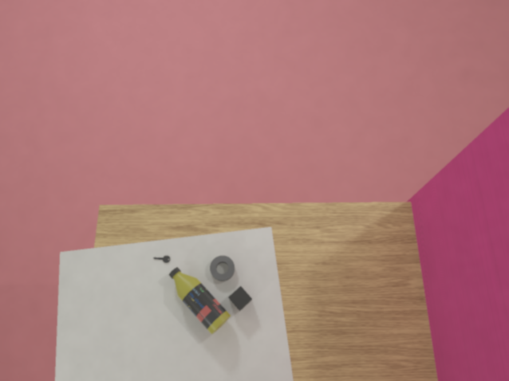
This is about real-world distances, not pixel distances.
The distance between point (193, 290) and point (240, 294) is 11.6 centimeters.
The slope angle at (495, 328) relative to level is 90 degrees.
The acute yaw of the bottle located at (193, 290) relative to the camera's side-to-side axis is 46 degrees.
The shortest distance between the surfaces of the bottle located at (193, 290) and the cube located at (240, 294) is 2.3 centimeters.
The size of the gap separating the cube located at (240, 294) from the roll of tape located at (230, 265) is 3.7 centimeters.
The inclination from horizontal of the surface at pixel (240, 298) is 0 degrees.
